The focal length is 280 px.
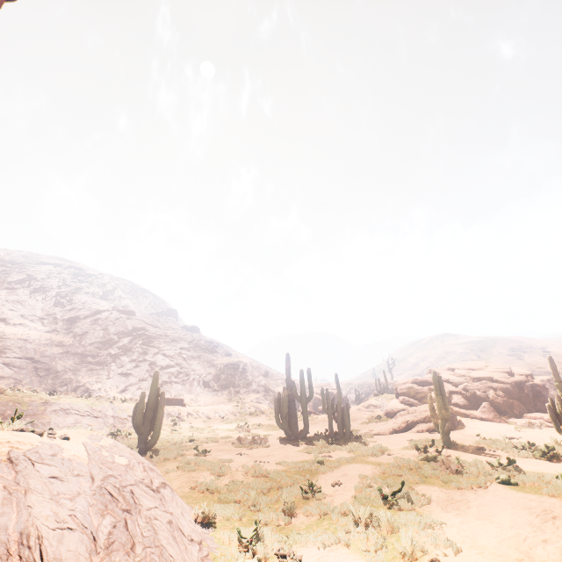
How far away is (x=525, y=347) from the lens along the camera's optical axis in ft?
230

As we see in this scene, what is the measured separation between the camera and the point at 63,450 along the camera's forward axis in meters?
4.36

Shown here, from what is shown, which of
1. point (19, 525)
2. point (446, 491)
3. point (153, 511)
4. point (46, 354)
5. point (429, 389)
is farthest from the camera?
point (46, 354)

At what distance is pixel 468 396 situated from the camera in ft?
76.9

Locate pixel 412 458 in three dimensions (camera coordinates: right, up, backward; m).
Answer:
(5.29, -7.17, -11.33)

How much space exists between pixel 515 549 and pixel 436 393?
9.95 metres

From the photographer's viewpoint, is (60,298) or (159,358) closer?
(159,358)

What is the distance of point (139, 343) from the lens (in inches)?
1966

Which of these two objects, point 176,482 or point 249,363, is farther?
point 249,363

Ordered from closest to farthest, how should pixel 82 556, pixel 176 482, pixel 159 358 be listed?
pixel 82 556
pixel 176 482
pixel 159 358

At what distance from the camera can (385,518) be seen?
592 cm

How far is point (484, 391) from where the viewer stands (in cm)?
2320

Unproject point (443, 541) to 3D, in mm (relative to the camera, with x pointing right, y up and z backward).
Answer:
(3029, -4868, -5254)

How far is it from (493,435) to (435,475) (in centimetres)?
1055

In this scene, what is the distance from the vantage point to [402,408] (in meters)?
24.7

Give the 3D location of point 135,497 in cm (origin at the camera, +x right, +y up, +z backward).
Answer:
(-224, -334, -434)

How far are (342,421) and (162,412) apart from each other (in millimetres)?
10583

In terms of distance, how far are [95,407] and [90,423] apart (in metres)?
2.28

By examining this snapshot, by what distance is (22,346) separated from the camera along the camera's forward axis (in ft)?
132

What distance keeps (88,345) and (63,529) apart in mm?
54003

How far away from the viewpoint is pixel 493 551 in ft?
16.4

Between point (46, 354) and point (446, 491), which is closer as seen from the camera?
point (446, 491)

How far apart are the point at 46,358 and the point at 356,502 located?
4760 centimetres
